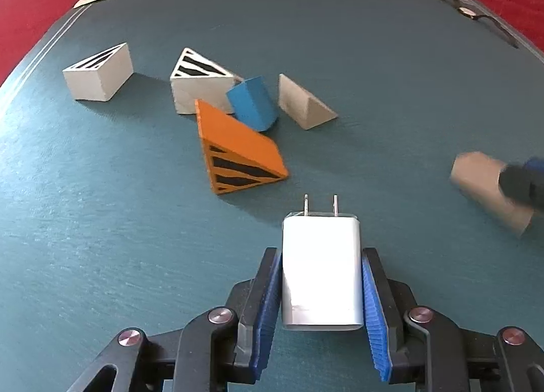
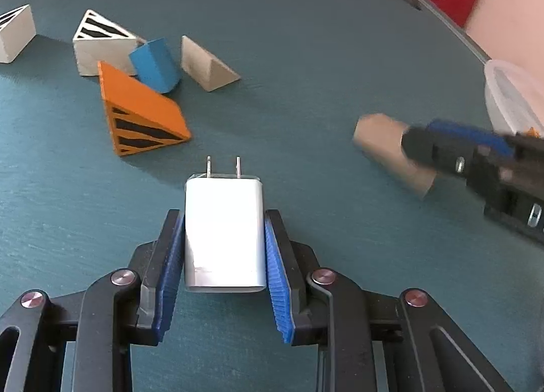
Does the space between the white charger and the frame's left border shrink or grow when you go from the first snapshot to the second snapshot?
shrink

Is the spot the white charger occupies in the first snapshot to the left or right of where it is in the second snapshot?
right

